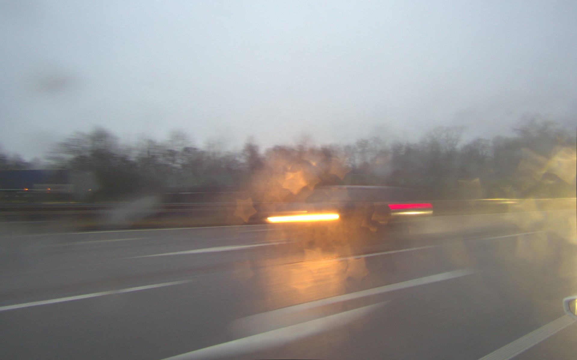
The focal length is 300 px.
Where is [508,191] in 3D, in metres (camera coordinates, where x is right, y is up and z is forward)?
(14.25, -0.57, 19.36)

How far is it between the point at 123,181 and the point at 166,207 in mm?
18374

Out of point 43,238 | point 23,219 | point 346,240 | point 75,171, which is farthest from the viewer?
point 75,171

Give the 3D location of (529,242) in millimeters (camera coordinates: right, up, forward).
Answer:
(6093, -1475, 7540)

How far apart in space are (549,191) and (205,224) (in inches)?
1004

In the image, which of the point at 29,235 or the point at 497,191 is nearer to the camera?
the point at 29,235

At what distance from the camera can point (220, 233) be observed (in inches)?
325

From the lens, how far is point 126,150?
3749cm

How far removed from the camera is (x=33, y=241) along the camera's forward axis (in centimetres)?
837

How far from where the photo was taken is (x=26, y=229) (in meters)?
8.16

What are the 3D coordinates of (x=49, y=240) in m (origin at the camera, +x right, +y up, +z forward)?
(-6.93, -1.62, 8.48)

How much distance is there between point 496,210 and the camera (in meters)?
16.1

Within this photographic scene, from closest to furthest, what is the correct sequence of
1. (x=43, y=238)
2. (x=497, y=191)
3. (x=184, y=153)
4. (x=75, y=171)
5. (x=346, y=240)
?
1. (x=346, y=240)
2. (x=43, y=238)
3. (x=497, y=191)
4. (x=75, y=171)
5. (x=184, y=153)

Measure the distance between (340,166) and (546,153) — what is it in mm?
21848

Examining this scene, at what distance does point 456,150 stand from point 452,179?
900 inches

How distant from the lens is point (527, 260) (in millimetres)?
5750

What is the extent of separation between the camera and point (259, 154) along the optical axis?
42275 millimetres

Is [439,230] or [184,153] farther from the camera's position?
[184,153]

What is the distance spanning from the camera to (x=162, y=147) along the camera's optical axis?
38340 millimetres

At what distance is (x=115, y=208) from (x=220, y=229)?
361cm

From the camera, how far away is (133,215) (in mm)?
9914

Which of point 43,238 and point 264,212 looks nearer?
point 43,238

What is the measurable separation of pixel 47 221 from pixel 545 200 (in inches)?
1169
